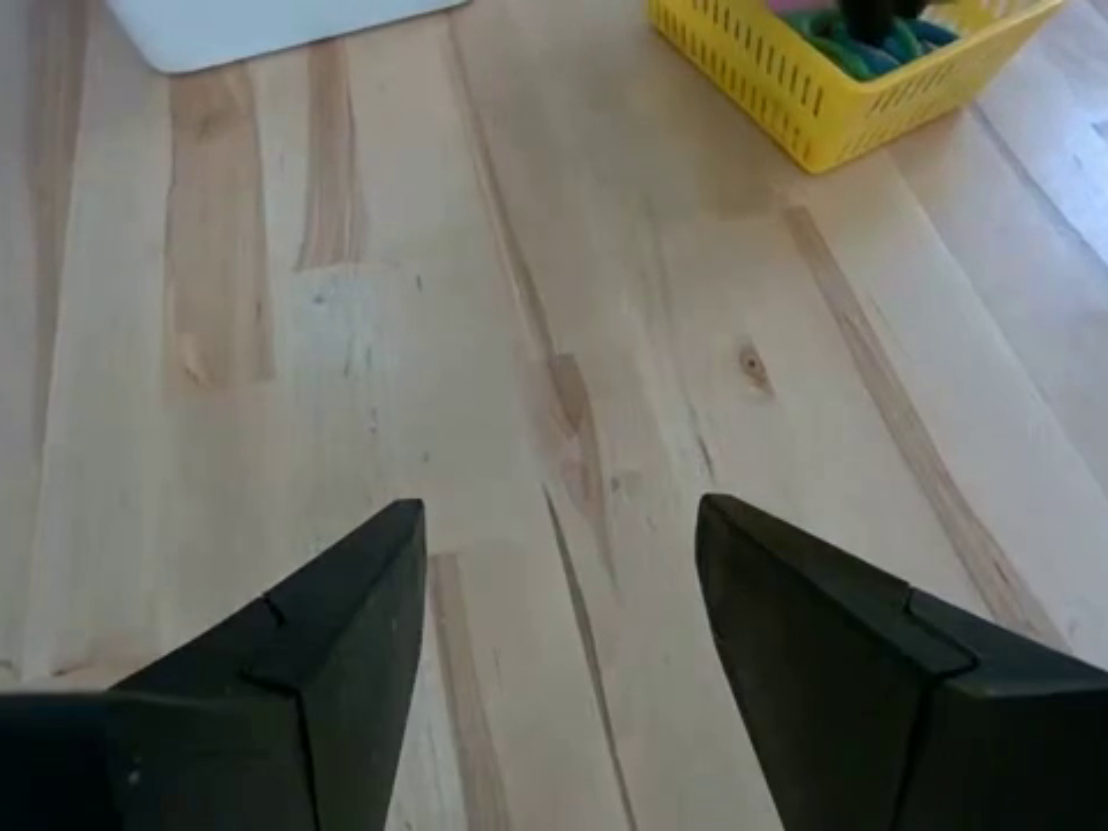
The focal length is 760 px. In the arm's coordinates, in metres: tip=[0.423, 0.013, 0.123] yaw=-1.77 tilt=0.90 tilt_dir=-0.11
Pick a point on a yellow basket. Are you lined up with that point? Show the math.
Yellow basket: at (829, 116)
Spot straight below the gripper: (594, 696)
Error right in the image ≈ 0.104 m
Error up in the image ≈ 0.207 m
Image right, in the arm's axes = (cos(yaw), sin(yaw)) = (cos(-1.77), sin(-1.77)) = (-0.198, -0.980)
Image up, in the arm's axes = (-sin(yaw), cos(yaw)) = (0.980, -0.198)
Move = error right × image right + error up × image up = 0.104 × (-0.198, -0.980) + 0.207 × (0.980, -0.198) = (0.182, -0.143) m
Target = tip + move = (0.423, 0.013) + (0.182, -0.143) = (0.605, -0.130) m
Length of the move = √(0.182² + (-0.143)²) = 0.231 m
Lined up (within 0.02 m)? 0.231 ≥ 0.02, so no
